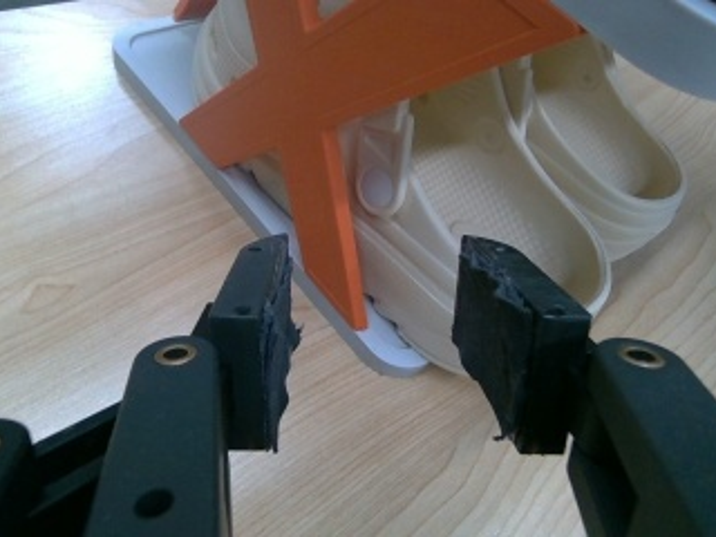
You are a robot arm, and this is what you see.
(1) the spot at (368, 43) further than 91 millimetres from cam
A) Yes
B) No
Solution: A) Yes
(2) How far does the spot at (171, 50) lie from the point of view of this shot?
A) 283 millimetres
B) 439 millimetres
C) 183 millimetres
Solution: A) 283 millimetres
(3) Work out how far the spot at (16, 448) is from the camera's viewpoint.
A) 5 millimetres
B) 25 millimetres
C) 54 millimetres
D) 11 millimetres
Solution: C) 54 millimetres
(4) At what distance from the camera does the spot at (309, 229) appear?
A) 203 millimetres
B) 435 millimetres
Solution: A) 203 millimetres
